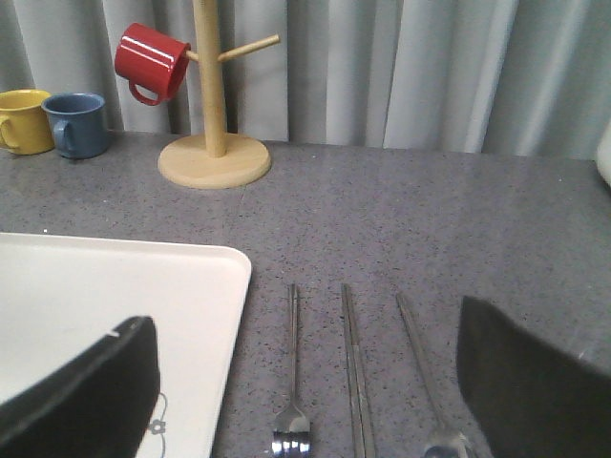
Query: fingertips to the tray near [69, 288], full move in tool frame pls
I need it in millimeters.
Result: Using the gripper's own axes, the move from the fingertips to the tray near [69, 288] is 211 mm to the left, 134 mm down and 270 mm forward.
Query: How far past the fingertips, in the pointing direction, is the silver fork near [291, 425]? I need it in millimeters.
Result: Roughly 153 mm ahead of the tips.
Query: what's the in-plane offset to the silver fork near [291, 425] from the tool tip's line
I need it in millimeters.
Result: 12 mm to the left and 173 mm down should do it.
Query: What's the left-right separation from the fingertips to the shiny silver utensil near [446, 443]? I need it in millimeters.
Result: Something like 92 mm to the right.
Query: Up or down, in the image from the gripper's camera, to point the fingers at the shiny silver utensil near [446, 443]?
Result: The gripper should go down.
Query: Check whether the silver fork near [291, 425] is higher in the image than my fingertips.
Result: No.
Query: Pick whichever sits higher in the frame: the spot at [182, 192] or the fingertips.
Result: The spot at [182, 192] is higher in the frame.
